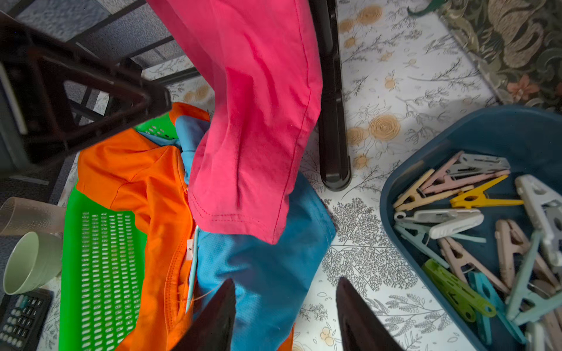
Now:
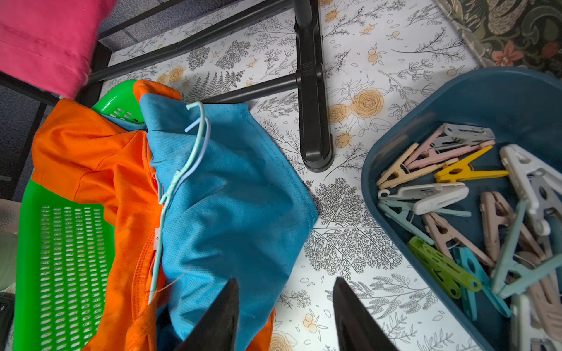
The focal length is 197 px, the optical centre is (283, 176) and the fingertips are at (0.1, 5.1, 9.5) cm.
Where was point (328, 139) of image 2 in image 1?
[347, 161]
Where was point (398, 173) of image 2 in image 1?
[414, 197]
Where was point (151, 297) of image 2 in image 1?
[188, 305]
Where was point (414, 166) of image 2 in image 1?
[429, 191]
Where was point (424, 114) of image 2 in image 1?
[441, 142]
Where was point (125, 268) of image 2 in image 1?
[158, 275]
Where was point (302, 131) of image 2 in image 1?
[323, 153]
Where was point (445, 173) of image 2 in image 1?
[461, 200]
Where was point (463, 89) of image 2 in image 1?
[480, 122]
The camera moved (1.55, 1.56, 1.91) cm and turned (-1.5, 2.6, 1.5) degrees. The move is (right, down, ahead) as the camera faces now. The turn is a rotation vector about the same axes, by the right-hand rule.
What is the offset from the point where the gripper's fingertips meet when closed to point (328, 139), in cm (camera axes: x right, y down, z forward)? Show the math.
Same point in image 1: (347, 161)
Lens distortion: small, but non-square pixels can throw off triangulation
Depth by eye ~ 24.1 cm
Right of the camera ~ 5.5 cm
Down from the camera ~ -4.2 cm
Offset = (right, down, depth) - fingertips = (5.5, -4.2, 24.1) - (0.1, 5.1, 9.5) = (5.4, -9.3, 14.6) cm
Between the fingers? no
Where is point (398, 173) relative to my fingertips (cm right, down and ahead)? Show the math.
Same point in image 1: (414, 197)
Lens distortion: small, but non-square pixels can throw off triangulation
Depth by eye ~ 21.4 cm
Right of the camera = (x - centre x) * depth / focal length = (398 - 283) * 21.4 / 197 = 12.5 cm
Down from the camera = (y - centre y) * depth / focal length = (173 - 176) * 21.4 / 197 = -0.3 cm
Offset = (right, down, depth) - fingertips = (12.5, -0.3, 21.4) - (0.1, 5.1, 9.5) = (12.4, -5.4, 11.9) cm
Between the fingers? no
